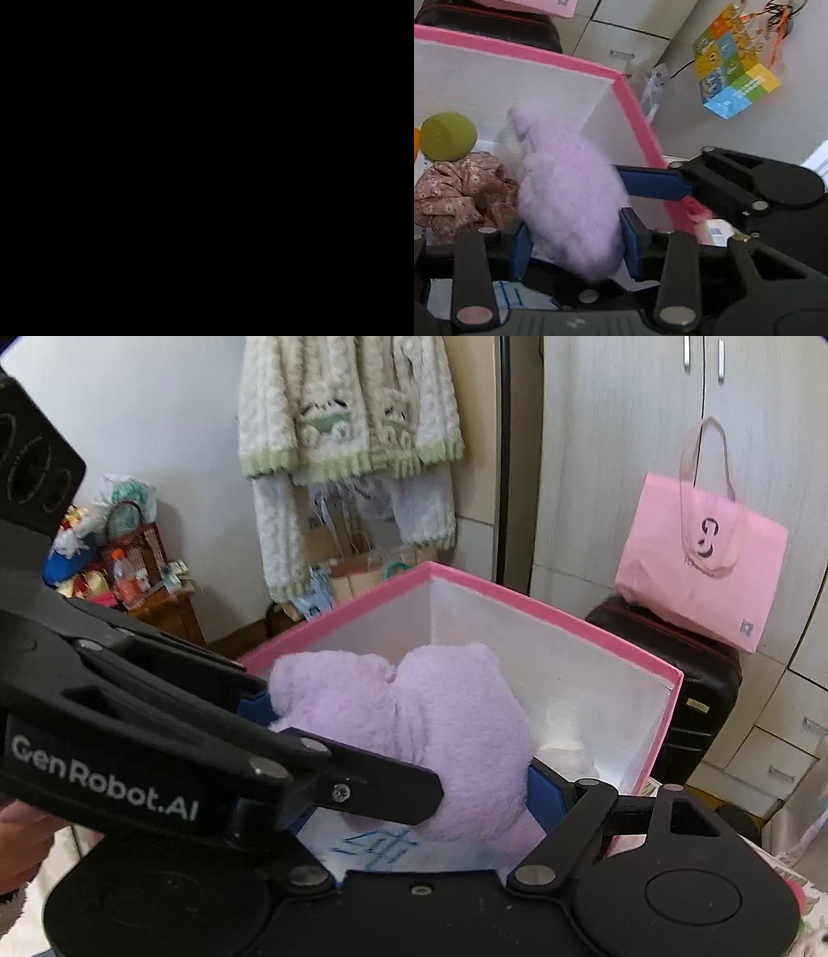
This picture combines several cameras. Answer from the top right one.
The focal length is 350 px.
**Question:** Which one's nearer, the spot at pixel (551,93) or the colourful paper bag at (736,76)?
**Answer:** spot at pixel (551,93)

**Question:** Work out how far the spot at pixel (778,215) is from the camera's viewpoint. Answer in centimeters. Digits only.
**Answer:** 15.0

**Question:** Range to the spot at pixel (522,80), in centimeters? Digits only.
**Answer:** 26.2

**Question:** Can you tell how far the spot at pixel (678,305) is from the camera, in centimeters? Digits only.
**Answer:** 6.9

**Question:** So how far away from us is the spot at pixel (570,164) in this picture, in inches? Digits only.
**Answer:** 6.2

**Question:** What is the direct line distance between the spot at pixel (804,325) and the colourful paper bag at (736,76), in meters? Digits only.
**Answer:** 0.824

